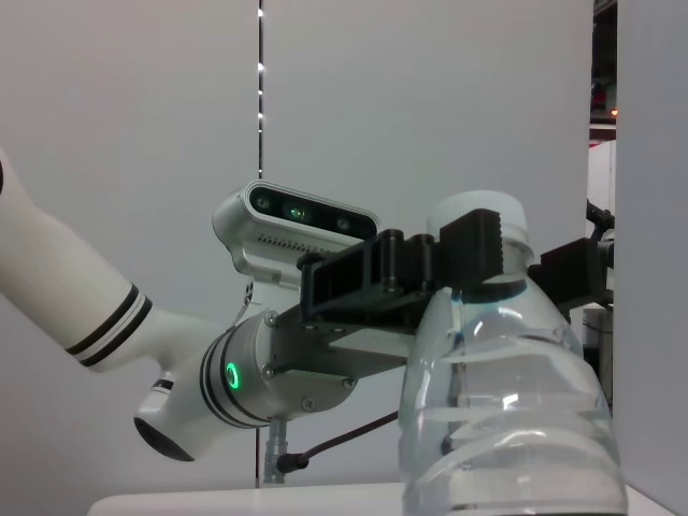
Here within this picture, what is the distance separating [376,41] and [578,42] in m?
0.249

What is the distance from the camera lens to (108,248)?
28.01 inches

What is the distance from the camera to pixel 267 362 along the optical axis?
0.965 ft

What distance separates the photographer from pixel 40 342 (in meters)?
0.693

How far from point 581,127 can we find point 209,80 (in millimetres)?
445

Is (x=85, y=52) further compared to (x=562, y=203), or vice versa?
(x=562, y=203)

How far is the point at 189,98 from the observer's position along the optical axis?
2.363 feet

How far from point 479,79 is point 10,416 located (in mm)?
641

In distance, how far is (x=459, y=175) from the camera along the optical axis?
77.3 centimetres

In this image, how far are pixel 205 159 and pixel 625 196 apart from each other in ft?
1.587

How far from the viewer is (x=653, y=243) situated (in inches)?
27.97

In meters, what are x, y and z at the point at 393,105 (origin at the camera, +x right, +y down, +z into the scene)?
(0.050, -0.179, 0.758)

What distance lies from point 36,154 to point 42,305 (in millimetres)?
386

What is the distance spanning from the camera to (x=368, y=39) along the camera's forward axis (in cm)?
74.9

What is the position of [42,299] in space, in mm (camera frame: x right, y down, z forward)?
(-175, 22, 372)

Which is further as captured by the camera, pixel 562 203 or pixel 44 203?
pixel 562 203

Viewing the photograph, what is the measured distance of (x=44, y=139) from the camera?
27.48 inches

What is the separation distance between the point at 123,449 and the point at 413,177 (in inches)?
17.41

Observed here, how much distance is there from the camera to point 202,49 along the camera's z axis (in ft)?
2.364

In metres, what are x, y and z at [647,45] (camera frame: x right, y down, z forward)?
(0.325, -0.235, 0.722)
